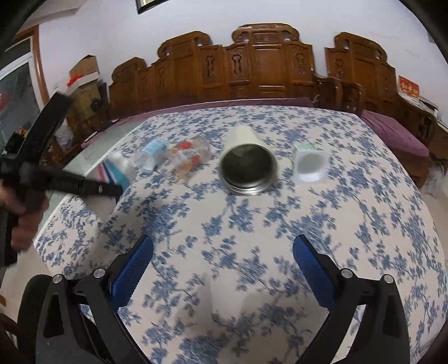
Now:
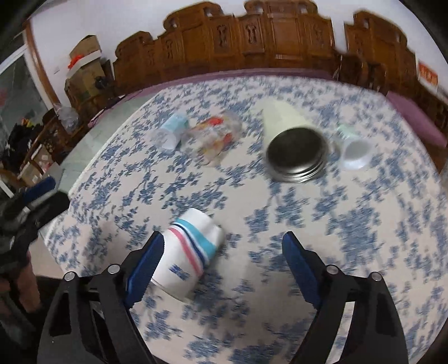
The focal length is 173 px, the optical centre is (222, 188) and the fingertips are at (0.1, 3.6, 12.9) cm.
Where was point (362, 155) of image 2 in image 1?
[318, 168]
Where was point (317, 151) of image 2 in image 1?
[269, 167]
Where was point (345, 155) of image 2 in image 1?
[298, 168]
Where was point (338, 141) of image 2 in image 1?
[293, 157]
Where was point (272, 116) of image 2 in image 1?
[230, 138]
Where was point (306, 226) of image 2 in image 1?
[256, 231]
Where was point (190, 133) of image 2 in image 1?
[165, 156]
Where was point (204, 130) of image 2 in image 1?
[177, 152]
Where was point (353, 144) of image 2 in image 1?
[306, 158]
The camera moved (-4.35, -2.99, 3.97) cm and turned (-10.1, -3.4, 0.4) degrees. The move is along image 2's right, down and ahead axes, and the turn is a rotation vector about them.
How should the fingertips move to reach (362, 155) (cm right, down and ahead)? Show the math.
Same point in image 1: (318, 168)
Lens distortion: too large to triangulate
Estimated depth ~ 20.5 cm
Right of the camera ~ 22.4 cm
Down from the camera ~ -5.3 cm
From the fingertips = (right, down, depth) - fingertips = (22.4, -5.3, 20.5) - (0.1, 3.6, 12.9) = (22.3, -8.9, 7.6) cm
Between the fingers? no
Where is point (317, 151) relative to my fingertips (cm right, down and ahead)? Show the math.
Same point in image 1: (269, 167)
Lens distortion: too large to triangulate
Estimated depth ~ 21.6 cm
Right of the camera ~ 13.6 cm
Down from the camera ~ -5.3 cm
From the fingertips = (right, down, depth) - fingertips = (13.6, -5.3, 21.6) - (0.1, 3.6, 12.9) = (13.5, -8.9, 8.7) cm
Between the fingers? no
